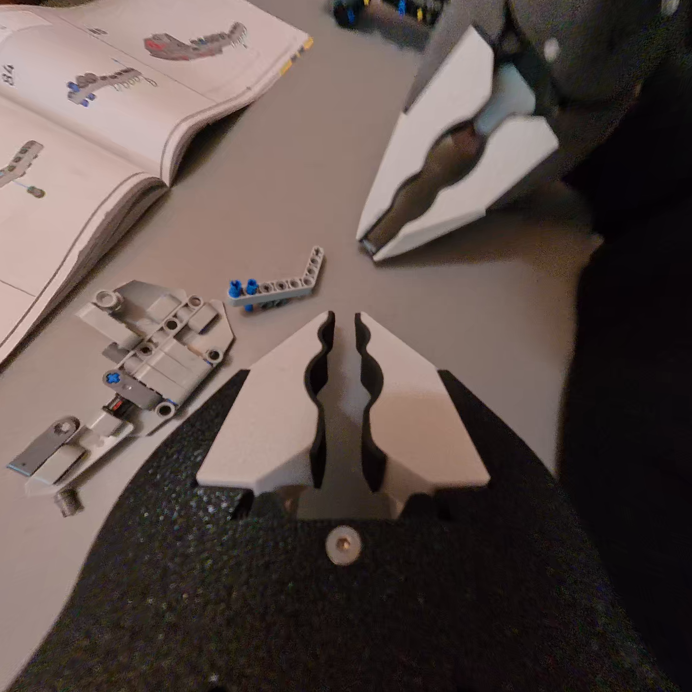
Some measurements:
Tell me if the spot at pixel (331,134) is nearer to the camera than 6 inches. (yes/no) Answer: No
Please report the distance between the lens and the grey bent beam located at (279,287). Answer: 0.154 meters
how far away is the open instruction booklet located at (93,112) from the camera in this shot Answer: 0.163 meters
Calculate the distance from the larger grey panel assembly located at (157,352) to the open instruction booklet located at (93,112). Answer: 0.148 meters
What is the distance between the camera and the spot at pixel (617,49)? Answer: 0.122 meters
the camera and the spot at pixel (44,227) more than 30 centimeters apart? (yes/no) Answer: No
